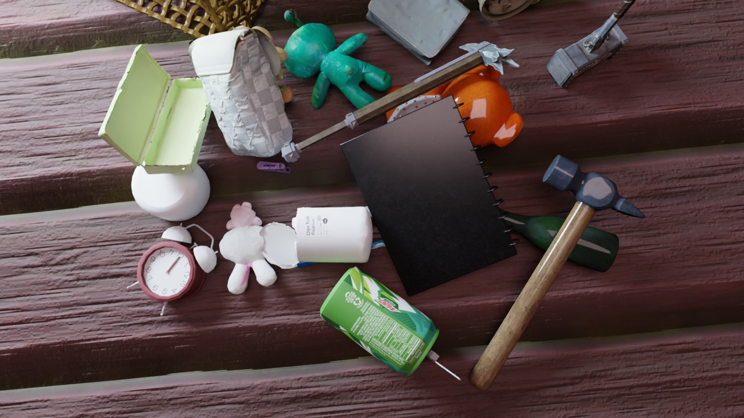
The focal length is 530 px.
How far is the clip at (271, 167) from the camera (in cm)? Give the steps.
Edge pixels: (256, 165), (290, 168)
Real size ~ 4.9 cm
Apparent size = sqrt((290 - 256)**2 + (168 - 165)**2) = 34 px
Distance = focal length * real size / apparent size = 530 * 4.9 / 34 = 76.4 cm
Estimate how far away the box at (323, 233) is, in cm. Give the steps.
Edge pixels: (264, 240), (373, 232)
Real size ~ 14.9 cm
Apparent size = sqrt((373 - 264)**2 + (240 - 232)**2) = 109 px
Distance = focal length * real size / apparent size = 530 * 14.9 / 109 = 72.4 cm
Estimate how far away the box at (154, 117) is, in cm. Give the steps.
Edge pixels: (193, 77), (149, 173)
Real size ~ 14.7 cm
Apparent size = sqrt((193 - 149)**2 + (173 - 77)**2) = 106 px
Distance = focal length * real size / apparent size = 530 * 14.7 / 106 = 73.5 cm
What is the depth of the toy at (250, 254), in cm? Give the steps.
Edge pixels: (243, 202), (266, 286)
Real size ~ 12.3 cm
Apparent size = sqrt((266 - 243)**2 + (286 - 202)**2) = 87 px
Distance = focal length * real size / apparent size = 530 * 12.3 / 87 = 74.9 cm
